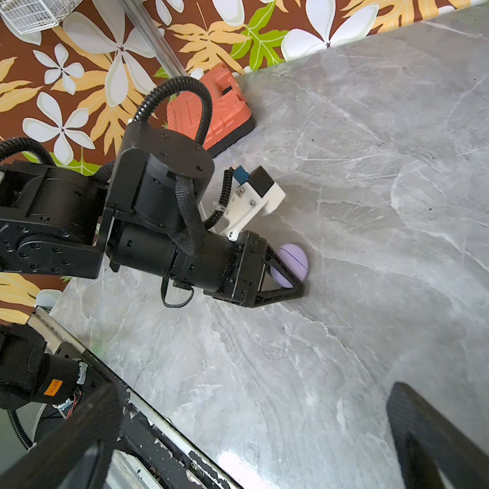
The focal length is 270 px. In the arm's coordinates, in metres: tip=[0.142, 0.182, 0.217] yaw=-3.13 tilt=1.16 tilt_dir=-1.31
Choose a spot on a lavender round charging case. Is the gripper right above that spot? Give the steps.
Lavender round charging case: at (290, 262)
Going straight down, the gripper lands at: (367, 438)
Gap right in the picture: about -0.045 m
Gap up in the picture: about 0.168 m
Picture right, in the arm's axes = (cos(yaw), sin(yaw)) = (cos(-3.13), sin(-3.13)) = (-1.000, -0.012)
Picture up, in the arm's axes = (-sin(yaw), cos(yaw)) = (0.012, -1.000)
Move = gap right * picture right + gap up * picture up = -0.045 * (-1.000, -0.012) + 0.168 * (0.012, -1.000) = (0.047, -0.167) m
Target = tip + move = (0.142, 0.182) + (0.047, -0.167) = (0.189, 0.015) m
Length of the move = sqrt(0.047^2 + (-0.167)^2) = 0.173 m
Lined up (within 0.02 m)? 0.173 >= 0.02, so no
